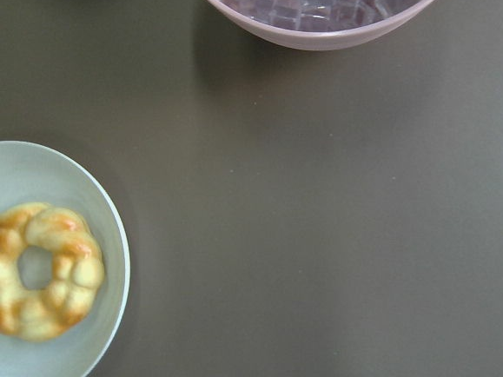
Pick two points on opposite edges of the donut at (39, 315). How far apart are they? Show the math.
Real size ≈ 10.3 cm
Edges: (52, 206), (52, 338)
Size in the image = 338 - 206 = 132 px
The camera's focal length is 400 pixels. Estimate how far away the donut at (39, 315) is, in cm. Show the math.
Depth = focal length * real size / size in the image = 400 * 10.3 / 132 = 31.2 cm
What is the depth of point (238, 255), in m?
0.314
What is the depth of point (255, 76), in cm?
32.5
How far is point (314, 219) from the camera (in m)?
0.310
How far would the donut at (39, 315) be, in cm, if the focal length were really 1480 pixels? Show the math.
Depth = focal length * real size / size in the image = 1480 * 10.3 / 132 = 115.5 cm
